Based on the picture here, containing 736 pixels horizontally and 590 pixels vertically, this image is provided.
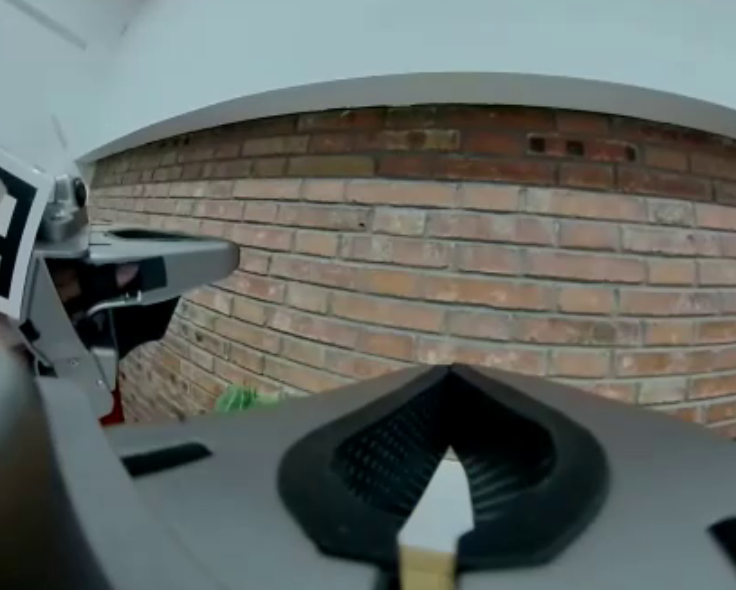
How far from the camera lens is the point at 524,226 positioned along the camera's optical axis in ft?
1.328

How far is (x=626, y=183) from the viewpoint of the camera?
311 millimetres

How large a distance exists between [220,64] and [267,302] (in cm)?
60.0

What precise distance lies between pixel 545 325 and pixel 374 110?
0.553 m

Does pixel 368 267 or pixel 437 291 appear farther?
pixel 368 267

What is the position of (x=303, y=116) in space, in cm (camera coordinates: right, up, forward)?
(-17.8, 41.5, 58.4)

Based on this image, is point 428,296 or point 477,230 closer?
point 477,230

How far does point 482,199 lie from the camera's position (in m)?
0.431

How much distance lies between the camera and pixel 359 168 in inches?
20.81

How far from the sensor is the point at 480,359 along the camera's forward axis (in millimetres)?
457

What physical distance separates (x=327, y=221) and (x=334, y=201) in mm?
44

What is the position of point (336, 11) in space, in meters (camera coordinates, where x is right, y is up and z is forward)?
(-0.111, 0.560, 0.390)

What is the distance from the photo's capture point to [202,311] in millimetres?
750

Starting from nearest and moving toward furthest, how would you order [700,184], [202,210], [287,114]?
[700,184], [287,114], [202,210]

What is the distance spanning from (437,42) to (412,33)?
55 mm

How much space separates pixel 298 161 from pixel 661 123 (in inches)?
31.37

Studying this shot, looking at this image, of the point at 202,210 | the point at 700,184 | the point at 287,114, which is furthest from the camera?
the point at 202,210

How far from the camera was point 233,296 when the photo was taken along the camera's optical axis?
2.270 feet

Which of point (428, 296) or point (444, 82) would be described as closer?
point (444, 82)

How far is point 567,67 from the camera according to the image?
0.760 feet

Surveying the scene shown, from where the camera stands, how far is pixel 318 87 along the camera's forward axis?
423 mm

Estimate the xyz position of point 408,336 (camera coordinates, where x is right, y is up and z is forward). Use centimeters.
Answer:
(7.2, -7.7, 50.8)

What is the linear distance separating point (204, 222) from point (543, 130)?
87.2 centimetres
